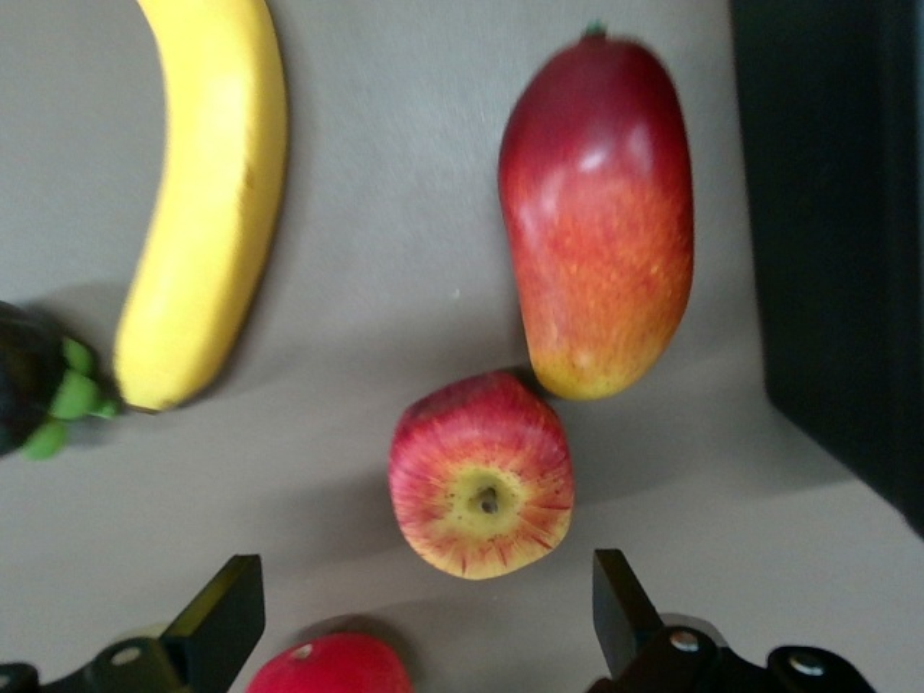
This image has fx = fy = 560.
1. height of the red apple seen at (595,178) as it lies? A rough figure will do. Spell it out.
Fifty-six millimetres.
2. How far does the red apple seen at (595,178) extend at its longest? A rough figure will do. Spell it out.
One hundred fifteen millimetres.
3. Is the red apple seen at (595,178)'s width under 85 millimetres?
Yes.
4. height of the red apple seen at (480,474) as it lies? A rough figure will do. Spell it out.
Sixty-one millimetres.
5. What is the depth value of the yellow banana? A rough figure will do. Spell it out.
One hundred ninety-two millimetres.
